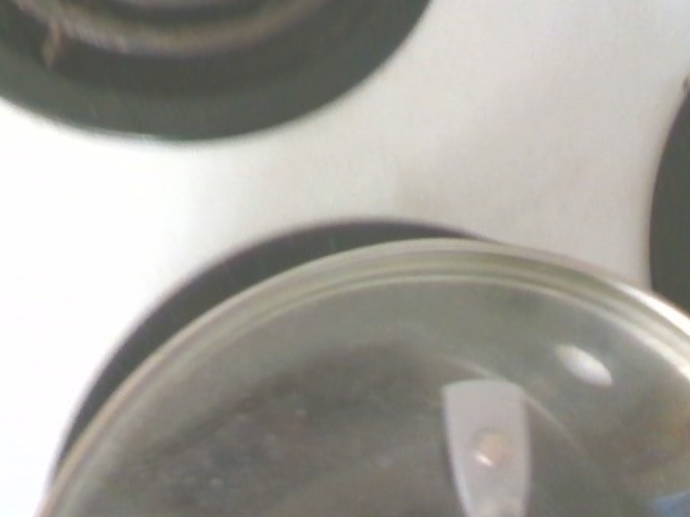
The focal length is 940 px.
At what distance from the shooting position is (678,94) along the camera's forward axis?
12.71 inches

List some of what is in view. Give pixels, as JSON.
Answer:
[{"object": "lid", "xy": [437, 428]}]

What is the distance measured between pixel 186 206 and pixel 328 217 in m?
0.044

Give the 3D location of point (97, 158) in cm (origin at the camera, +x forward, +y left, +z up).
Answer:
(28.8, 7.6, 3.1)

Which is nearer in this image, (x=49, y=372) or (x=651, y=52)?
(x=49, y=372)

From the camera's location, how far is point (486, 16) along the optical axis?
1.041ft

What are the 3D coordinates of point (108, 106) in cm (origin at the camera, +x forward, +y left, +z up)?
(28.8, 7.2, 4.6)

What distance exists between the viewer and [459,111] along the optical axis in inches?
12.20

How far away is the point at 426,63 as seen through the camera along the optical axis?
31.1 centimetres

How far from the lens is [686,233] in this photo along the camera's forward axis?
1.008ft

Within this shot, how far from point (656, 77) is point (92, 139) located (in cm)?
18.8

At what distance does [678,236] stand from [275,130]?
0.438ft

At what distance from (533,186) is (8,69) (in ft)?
0.552

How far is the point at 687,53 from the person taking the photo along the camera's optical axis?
32.6 centimetres

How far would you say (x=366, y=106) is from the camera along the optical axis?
0.305 meters

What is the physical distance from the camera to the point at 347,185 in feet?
0.982
